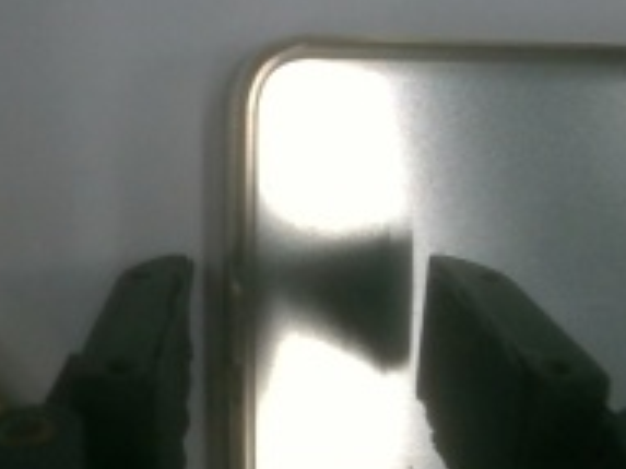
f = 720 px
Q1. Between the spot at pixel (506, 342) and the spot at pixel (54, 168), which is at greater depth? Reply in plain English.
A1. From the camera's viewpoint, the farther of the spot at pixel (506, 342) and the spot at pixel (54, 168) is the spot at pixel (54, 168).

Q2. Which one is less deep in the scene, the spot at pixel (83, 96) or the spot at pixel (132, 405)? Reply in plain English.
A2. When the spot at pixel (83, 96) and the spot at pixel (132, 405) are compared by distance to the camera, the closer is the spot at pixel (132, 405).

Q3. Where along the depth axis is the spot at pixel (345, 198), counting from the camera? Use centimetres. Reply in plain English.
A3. The spot at pixel (345, 198) is at a depth of 11.2 centimetres.

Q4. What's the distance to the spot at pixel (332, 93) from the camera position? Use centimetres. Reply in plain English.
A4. The range from the camera to the spot at pixel (332, 93) is 10.8 centimetres.

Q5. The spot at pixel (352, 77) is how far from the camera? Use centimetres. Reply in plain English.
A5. Relative to the camera, the spot at pixel (352, 77) sits at a depth of 10.9 centimetres.

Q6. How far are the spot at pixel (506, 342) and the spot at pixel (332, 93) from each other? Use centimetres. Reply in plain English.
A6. distance from the spot at pixel (506, 342) to the spot at pixel (332, 93) is roughly 5.0 centimetres

